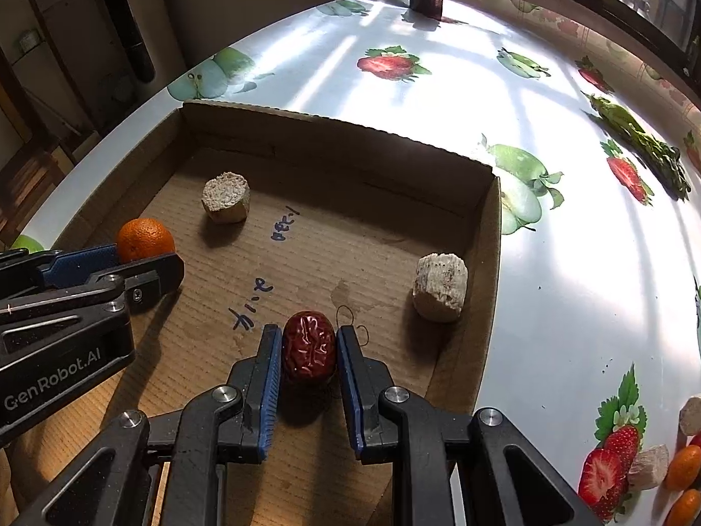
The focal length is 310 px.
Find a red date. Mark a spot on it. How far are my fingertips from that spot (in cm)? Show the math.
Where the fingertips would meet: pixel (307, 338), depth ≈ 12.9 cm
Red date: pixel (308, 338), depth ≈ 11.4 cm
Ahead = object depth - fingertip depth = 11.4 - 12.9 = -1.5 cm
Right of the fingertips ≈ 0.0 cm
Down from the fingertips ≈ -0.4 cm
Straight-line distance = √(ahead² + right² + down²) = √((-1.5)² + 0.0² + (-0.4)²) = 1.6 cm
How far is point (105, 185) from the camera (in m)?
0.159
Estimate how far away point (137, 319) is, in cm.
14.5
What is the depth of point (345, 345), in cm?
10.5
